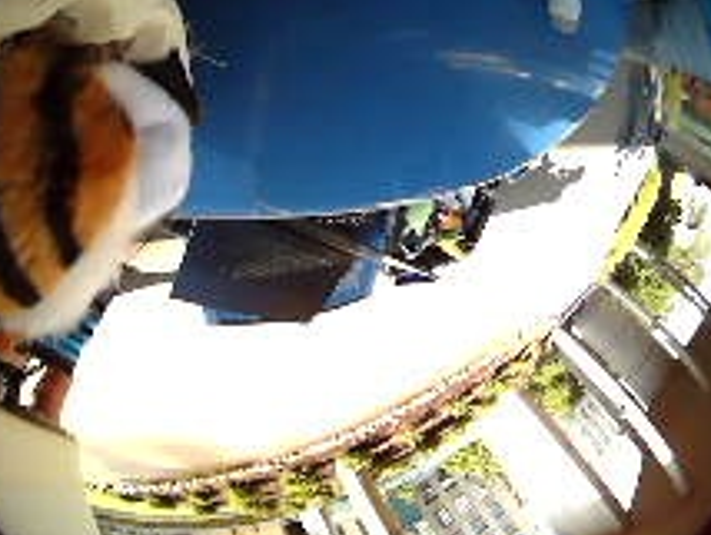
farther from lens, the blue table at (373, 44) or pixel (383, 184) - pixel (383, 184)
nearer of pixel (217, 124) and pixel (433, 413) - pixel (217, 124)
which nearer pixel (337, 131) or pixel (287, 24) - pixel (287, 24)
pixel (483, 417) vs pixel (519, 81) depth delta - 531.0 cm
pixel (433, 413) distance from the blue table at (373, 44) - 596.1 cm
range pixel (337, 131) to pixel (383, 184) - 4.9 cm
